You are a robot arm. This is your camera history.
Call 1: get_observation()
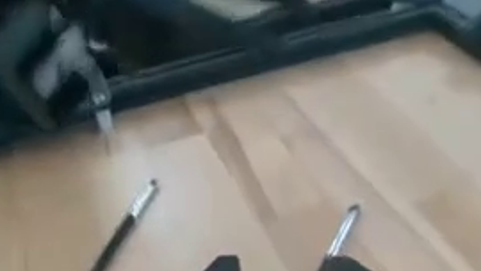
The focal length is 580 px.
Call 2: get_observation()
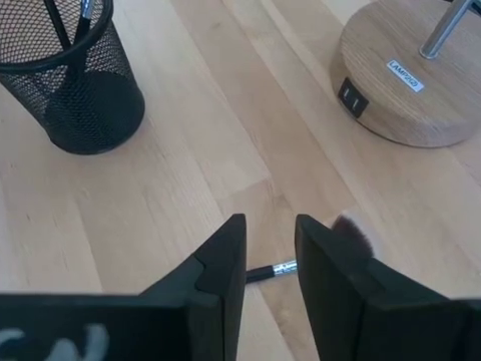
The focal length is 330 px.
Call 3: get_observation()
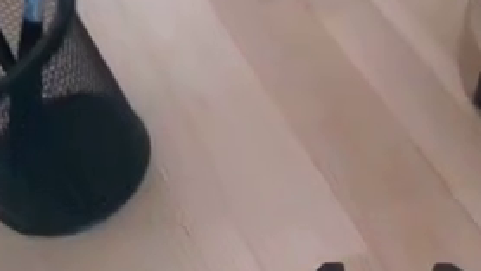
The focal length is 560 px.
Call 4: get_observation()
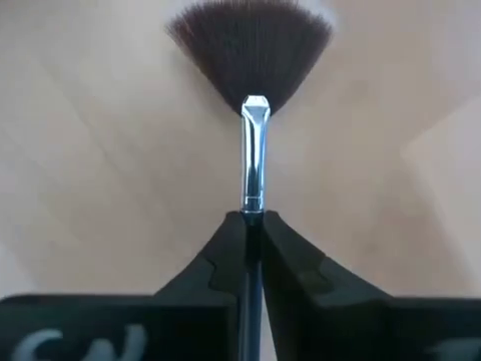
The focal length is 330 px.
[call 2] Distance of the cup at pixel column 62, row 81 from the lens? 19.0cm.
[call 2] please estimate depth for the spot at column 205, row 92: 28.7cm.
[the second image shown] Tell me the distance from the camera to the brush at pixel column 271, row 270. 21.7cm.
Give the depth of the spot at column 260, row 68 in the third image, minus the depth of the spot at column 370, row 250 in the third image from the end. 9.2cm.
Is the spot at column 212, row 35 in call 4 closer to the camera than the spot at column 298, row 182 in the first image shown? Yes.
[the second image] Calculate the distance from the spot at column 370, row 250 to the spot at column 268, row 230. 7.2cm.
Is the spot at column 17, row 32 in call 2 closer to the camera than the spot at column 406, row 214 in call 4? No.
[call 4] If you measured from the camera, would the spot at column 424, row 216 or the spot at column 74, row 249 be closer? The spot at column 74, row 249.
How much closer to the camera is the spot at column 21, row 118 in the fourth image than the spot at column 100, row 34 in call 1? 16.8cm.
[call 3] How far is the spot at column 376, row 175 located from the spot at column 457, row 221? 4.5cm.
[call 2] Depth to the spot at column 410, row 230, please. 23.3cm.
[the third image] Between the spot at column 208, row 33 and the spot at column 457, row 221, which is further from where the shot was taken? The spot at column 208, row 33.
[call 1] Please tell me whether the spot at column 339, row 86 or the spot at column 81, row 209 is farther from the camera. The spot at column 339, row 86.
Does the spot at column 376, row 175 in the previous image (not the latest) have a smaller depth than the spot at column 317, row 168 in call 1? Yes.
